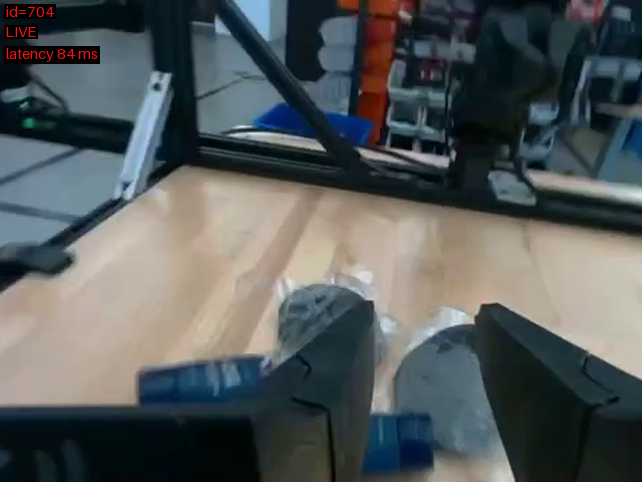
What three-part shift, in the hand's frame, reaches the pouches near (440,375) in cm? 2.7 cm to the right, 11.8 cm down, 13.0 cm forward
